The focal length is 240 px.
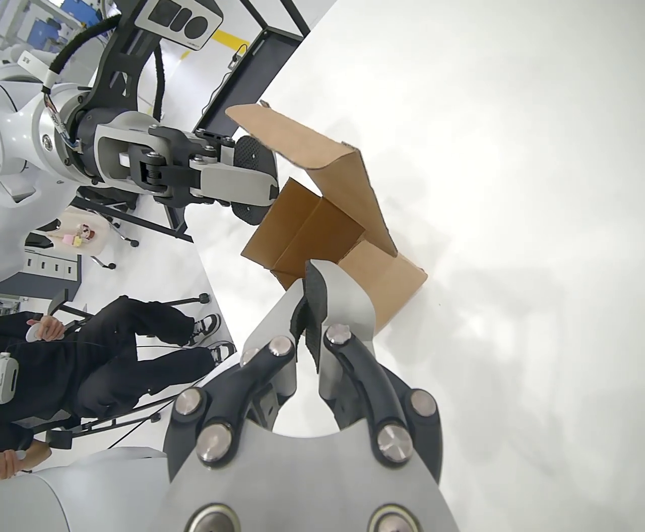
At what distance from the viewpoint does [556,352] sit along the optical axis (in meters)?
0.17

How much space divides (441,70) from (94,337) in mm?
1157

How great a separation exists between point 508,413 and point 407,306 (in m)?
0.11

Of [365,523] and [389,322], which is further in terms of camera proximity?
[389,322]

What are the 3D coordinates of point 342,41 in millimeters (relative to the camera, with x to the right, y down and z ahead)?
(44, -327, 348)

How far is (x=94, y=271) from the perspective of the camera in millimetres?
2002

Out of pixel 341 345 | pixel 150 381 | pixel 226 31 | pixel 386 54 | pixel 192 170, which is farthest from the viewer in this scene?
pixel 226 31

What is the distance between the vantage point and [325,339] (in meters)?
0.08

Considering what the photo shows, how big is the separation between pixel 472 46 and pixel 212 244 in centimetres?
44.2

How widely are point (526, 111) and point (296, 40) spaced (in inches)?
32.72

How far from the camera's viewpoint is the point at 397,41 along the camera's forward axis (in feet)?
0.97

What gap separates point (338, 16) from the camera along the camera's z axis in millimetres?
363

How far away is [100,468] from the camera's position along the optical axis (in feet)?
1.01

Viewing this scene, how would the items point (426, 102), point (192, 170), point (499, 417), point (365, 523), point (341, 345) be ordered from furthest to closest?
point (426, 102) → point (499, 417) → point (192, 170) → point (341, 345) → point (365, 523)

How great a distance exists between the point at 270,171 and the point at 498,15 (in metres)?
0.33

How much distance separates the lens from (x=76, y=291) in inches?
82.03

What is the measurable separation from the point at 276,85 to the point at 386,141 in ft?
0.84

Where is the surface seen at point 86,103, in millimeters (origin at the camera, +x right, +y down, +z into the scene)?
(-167, -116, 166)

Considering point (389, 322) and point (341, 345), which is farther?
point (389, 322)

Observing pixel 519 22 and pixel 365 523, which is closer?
pixel 365 523

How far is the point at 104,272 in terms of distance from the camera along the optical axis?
188.8 centimetres

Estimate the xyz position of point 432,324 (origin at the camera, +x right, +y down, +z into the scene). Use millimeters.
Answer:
(106, 59, 218)

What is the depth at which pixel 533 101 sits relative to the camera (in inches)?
8.12
